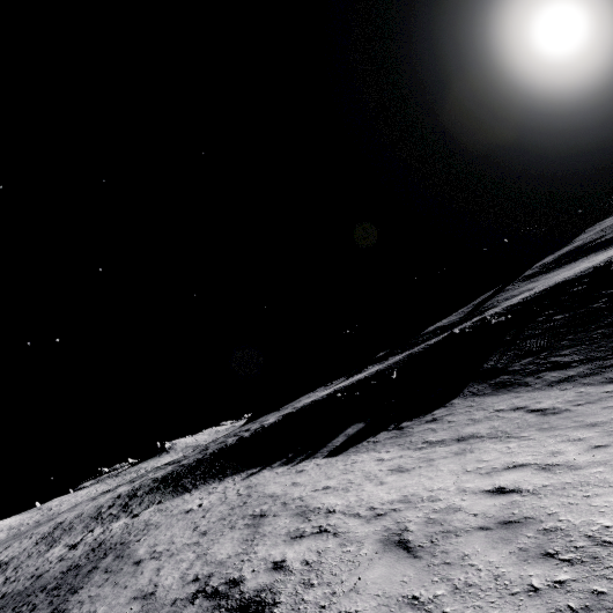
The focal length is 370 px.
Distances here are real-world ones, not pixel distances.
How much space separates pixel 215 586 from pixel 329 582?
112 inches

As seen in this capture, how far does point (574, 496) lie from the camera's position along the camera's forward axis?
519 cm

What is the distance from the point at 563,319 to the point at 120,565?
19167 mm

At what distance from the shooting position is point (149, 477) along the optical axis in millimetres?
33356

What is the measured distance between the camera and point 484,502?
609 cm

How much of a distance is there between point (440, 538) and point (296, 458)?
43.3 ft

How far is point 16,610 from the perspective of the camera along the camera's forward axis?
13211 mm

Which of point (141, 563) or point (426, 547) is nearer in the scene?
point (426, 547)

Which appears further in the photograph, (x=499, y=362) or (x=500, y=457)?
(x=499, y=362)

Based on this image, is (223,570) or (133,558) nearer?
(223,570)

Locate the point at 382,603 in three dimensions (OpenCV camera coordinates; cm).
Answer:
(93, 359, 464)

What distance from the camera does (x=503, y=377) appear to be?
13908 millimetres

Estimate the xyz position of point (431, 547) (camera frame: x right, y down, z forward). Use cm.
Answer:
(181, 344, 542)

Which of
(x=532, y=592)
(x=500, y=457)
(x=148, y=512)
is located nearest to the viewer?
(x=532, y=592)

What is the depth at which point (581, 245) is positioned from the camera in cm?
4111

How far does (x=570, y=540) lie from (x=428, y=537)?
204 centimetres

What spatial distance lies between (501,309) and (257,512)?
1968 centimetres

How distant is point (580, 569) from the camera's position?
3.81m

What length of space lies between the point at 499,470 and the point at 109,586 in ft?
34.8

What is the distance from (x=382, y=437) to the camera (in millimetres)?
14290

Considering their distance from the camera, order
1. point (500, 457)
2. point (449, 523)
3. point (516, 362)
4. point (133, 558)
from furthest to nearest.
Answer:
point (516, 362) → point (133, 558) → point (500, 457) → point (449, 523)

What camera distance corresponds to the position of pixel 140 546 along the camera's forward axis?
13.5m

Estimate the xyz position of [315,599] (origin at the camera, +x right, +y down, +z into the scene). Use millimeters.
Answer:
(133, 4088, 5371)
